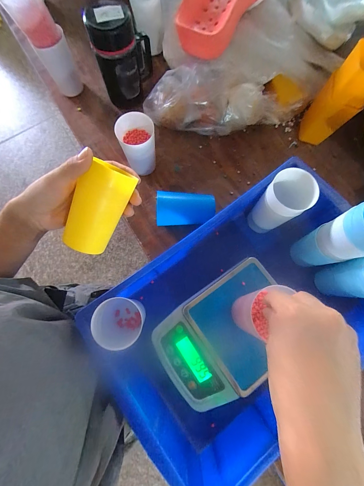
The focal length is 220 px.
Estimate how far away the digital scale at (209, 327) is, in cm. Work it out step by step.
Endpoints: (162, 365), (277, 283)
Physical size ~ 21.8 cm
Apparent size = sqrt((277 - 162)**2 + (365 - 283)**2) = 141 px
Distance = focal length * physical size / apparent size = 220 * 21.8 / 141 = 34.0 cm
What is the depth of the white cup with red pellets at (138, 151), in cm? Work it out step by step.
Endpoints: (137, 111), (139, 176)
Physical size ~ 12.2 cm
Apparent size = sqrt((139 - 137)**2 + (176 - 111)**2) = 65 px
Distance = focal length * physical size / apparent size = 220 * 12.2 / 65 = 41.3 cm
